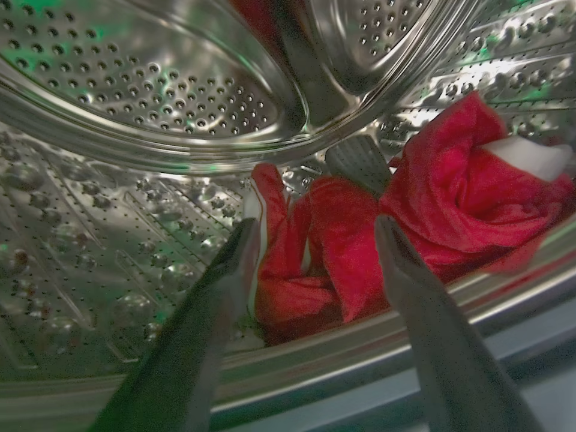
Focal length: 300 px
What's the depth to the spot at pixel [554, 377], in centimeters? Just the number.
12.2
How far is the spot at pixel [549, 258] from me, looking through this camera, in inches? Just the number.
5.8
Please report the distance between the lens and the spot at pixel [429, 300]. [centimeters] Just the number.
6.5
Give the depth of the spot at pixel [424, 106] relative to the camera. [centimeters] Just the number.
33.3
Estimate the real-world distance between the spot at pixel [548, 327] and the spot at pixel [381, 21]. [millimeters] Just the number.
317
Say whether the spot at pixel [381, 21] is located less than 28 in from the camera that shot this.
yes
